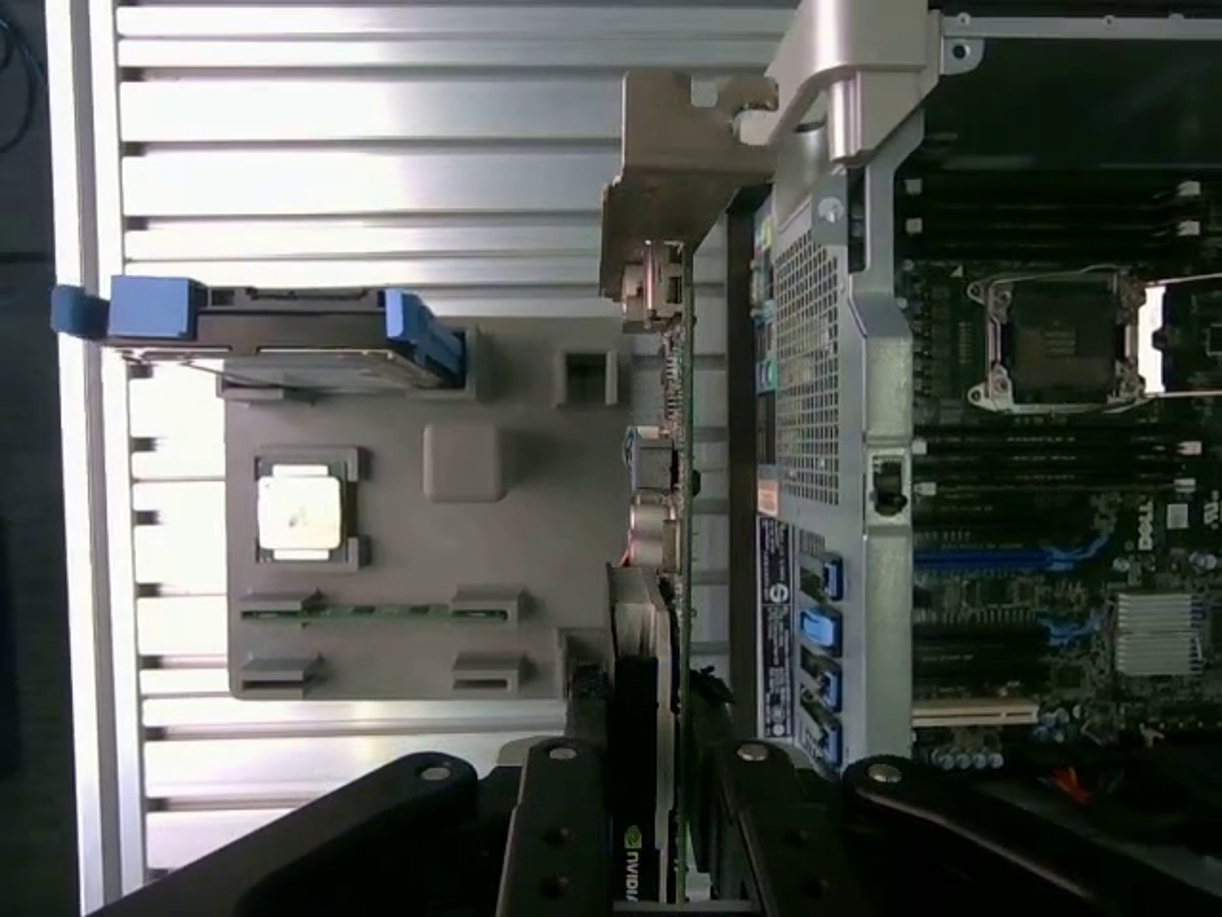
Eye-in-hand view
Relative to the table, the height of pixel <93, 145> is 0 inches.
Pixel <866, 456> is 6 inches above the table.
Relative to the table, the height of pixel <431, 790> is 12 inches.
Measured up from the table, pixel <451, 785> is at 12 inches.
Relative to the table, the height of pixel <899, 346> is 6 inches.
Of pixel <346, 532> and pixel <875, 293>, pixel <346, 532> is lower.
